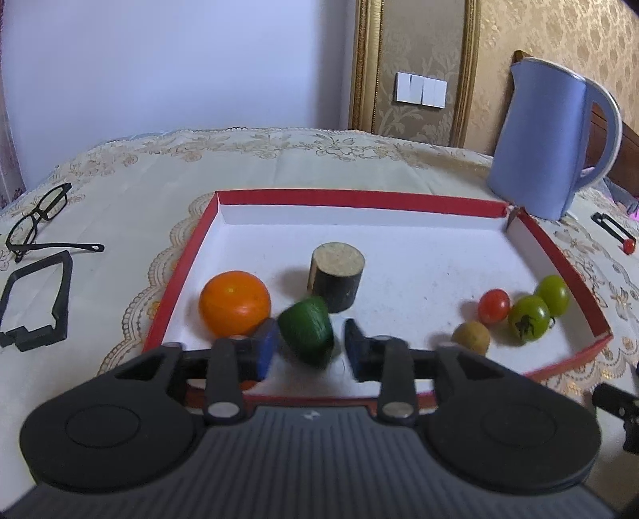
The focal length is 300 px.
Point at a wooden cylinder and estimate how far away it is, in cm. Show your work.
Pixel: (336, 278)
Endpoints: (309, 270), (359, 284)
Span in the image = sqrt((359 - 309)**2 + (284 - 270)**2) = 52 px
Actual span ~ 3.2 cm
Distance from the camera = focal length * actual span / span in the image = 300 * 3.2 / 52 = 18.5 cm
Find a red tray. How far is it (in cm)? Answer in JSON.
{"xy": [360, 198], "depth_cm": 26.4}
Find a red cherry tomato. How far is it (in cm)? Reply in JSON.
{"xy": [494, 306], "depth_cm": 17.5}
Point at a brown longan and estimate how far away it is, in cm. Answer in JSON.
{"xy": [471, 337], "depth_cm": 15.0}
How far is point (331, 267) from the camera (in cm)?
17.6
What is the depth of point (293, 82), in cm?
75.9
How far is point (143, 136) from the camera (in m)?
0.552
